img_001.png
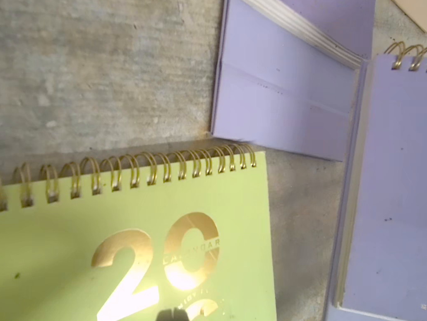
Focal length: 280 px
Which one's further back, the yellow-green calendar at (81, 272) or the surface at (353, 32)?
surface at (353, 32)
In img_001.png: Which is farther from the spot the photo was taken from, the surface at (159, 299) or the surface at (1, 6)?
surface at (159, 299)
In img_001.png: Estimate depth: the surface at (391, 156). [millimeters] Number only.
166
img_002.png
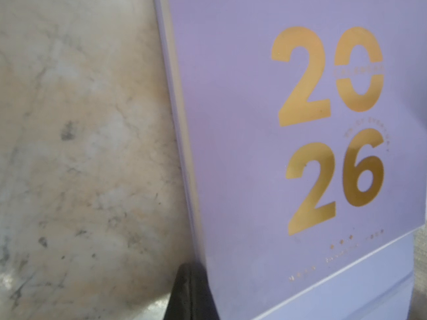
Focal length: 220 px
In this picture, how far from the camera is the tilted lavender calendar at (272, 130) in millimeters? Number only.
98
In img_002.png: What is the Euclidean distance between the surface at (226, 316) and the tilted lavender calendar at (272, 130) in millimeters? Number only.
82
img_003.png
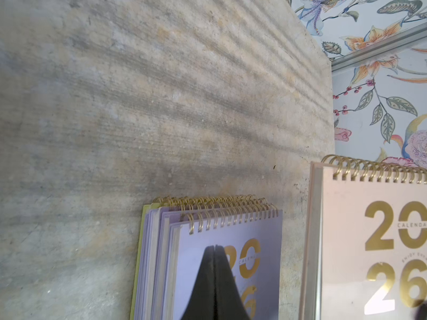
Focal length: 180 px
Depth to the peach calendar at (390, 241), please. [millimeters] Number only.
142
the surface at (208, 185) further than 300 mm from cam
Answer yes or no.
No.
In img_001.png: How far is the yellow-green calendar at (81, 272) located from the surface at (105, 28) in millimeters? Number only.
98
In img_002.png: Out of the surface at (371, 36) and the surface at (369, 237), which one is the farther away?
surface at (369, 237)
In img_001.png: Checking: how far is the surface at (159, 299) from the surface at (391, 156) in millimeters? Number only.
142
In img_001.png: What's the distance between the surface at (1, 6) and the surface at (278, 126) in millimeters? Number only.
163
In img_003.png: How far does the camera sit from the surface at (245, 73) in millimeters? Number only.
304
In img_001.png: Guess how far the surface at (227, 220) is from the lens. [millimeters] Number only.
154
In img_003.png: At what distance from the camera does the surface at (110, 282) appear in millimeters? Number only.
162
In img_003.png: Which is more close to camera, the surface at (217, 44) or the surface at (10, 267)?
surface at (10, 267)
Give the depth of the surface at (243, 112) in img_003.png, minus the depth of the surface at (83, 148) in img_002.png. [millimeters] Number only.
222
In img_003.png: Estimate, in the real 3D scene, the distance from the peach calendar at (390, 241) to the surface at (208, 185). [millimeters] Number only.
180
